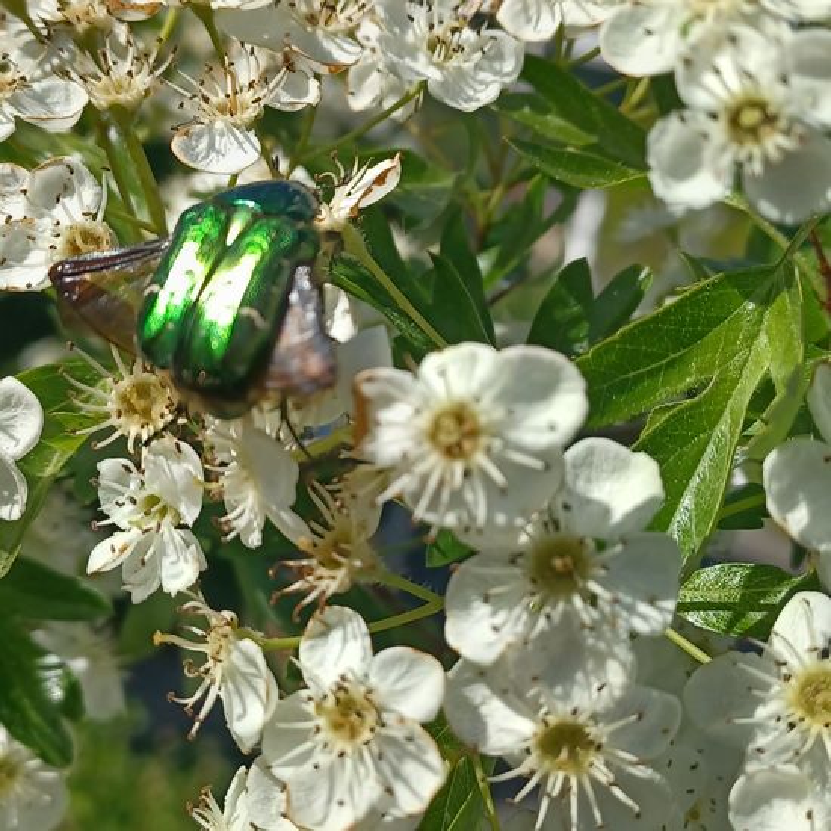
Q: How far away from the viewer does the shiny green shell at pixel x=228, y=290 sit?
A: That's 13.6cm.
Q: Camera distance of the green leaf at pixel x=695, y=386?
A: The green leaf at pixel x=695, y=386 sits about 14.5cm away.
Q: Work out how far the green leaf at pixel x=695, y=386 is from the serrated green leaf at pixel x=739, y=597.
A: Roughly 1.5cm in a straight line.
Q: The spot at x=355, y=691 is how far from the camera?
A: It's about 13.8cm away.
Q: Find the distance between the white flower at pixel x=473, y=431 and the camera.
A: The camera is 13.1cm from the white flower at pixel x=473, y=431.
